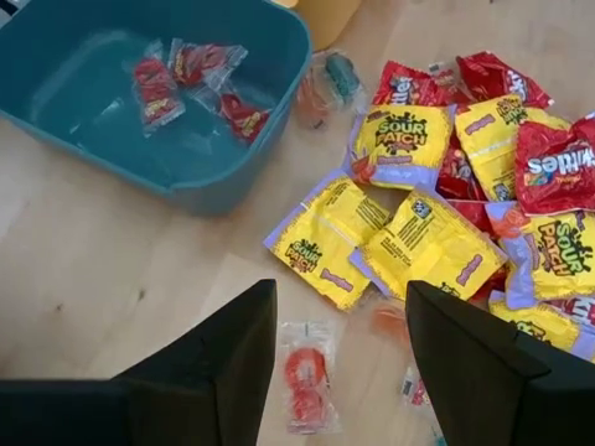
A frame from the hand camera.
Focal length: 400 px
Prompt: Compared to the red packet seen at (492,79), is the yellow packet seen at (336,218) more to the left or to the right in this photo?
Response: Left

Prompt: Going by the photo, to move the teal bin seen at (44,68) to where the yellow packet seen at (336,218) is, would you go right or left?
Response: Right

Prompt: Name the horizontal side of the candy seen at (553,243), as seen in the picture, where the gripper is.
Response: Left

